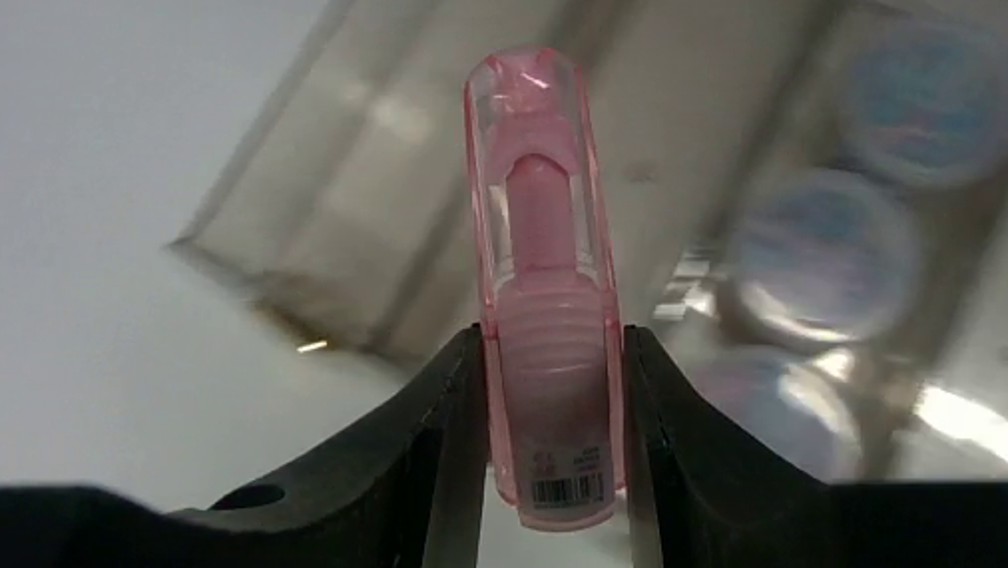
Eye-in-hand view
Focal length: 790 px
**Question:** How far should the jaws open to grab the pink marker @ x=548, y=293, in mm? Answer in JSON.
**Answer:** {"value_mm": 23}

**Question:** How long is the pink marker @ x=548, y=293, as best you can tell, in mm? Answer in JSON.
**Answer:** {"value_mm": 85}

